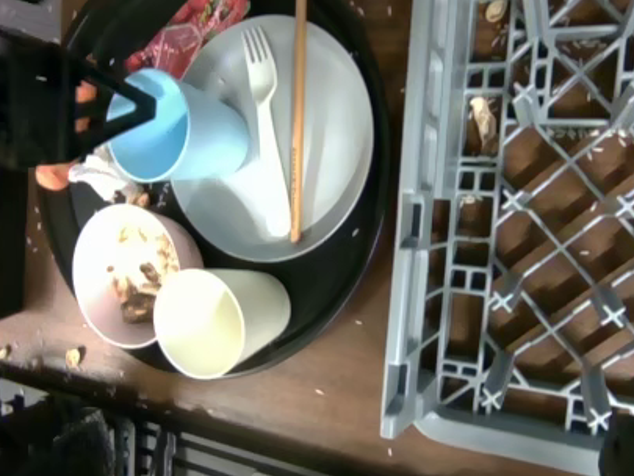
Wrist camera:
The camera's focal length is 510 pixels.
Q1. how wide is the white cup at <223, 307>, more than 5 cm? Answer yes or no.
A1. yes

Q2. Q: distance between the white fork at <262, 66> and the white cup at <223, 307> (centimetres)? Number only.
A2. 19.4

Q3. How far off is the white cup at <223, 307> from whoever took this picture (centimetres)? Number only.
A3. 36.9

